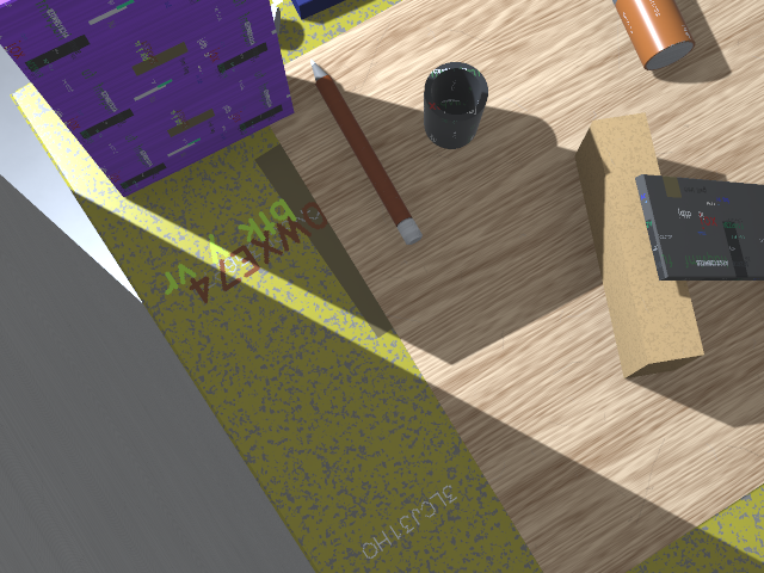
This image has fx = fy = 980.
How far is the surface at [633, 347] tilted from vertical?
About 0 degrees

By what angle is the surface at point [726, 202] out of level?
About 33 degrees

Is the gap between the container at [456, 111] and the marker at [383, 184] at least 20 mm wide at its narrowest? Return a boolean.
True

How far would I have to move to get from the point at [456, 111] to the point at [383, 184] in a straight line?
About 66 mm

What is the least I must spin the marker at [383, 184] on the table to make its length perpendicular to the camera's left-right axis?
About 28 degrees

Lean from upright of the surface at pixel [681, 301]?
About 90 degrees

